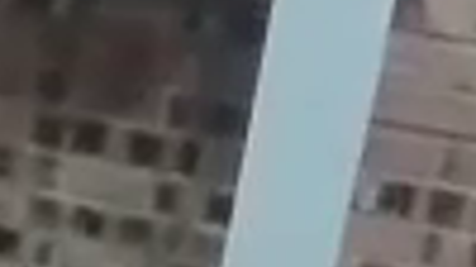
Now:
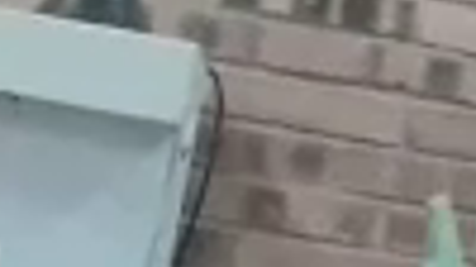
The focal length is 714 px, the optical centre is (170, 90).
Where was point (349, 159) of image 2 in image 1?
out of view
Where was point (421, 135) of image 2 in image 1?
out of view
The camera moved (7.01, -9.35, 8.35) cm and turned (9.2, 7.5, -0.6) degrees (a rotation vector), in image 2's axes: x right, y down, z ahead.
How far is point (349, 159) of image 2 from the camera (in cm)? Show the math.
Match in image 1: out of view, so can't triangulate
Depth ≈ 82.0 cm
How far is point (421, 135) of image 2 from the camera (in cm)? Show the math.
Match in image 1: out of view, so can't triangulate
Depth ≈ 81.7 cm
